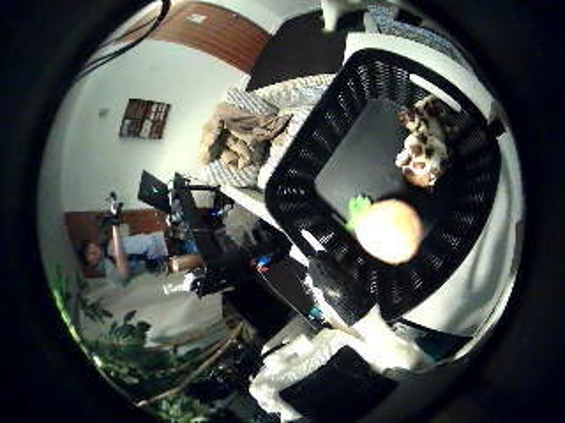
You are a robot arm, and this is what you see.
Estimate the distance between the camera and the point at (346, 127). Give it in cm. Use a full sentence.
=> The camera is separated from the point at (346, 127) by 24.1 centimetres.
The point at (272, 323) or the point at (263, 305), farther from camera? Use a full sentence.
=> Of the pair the point at (272, 323) and the point at (263, 305), the one farther out is the point at (263, 305).
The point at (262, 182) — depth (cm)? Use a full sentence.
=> Along the camera's viewing axis, the point at (262, 182) is 89.8 centimetres out.
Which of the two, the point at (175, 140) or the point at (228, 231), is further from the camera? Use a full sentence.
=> Between the point at (228, 231) and the point at (175, 140), the one that lies farther from the camera is the point at (175, 140).
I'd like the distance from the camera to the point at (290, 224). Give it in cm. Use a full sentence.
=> The range from the camera to the point at (290, 224) is 22.7 centimetres.
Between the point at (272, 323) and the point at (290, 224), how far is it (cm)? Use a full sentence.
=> The vector from the point at (290, 224) to the point at (272, 323) has a length of 134.3 centimetres.
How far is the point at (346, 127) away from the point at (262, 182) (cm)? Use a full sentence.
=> The distance separating the point at (346, 127) and the point at (262, 182) is roughly 71.0 centimetres.
